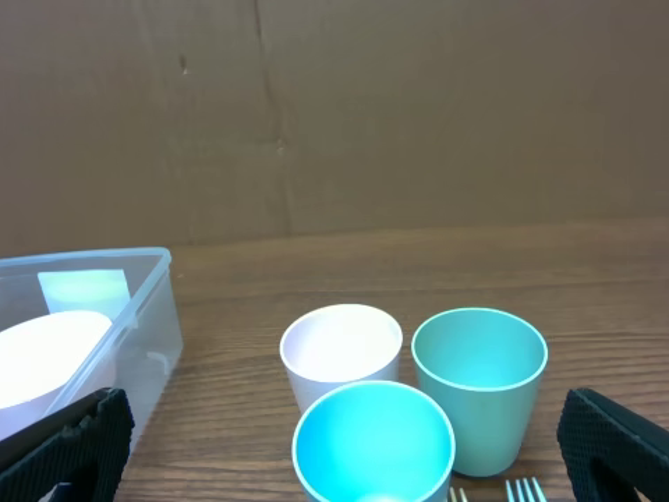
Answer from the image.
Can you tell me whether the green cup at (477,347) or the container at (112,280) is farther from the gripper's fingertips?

The container

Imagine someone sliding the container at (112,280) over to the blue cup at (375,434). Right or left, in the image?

Right

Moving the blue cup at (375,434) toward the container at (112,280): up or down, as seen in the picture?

Up

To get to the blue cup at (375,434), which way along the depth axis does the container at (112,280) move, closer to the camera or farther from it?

Closer

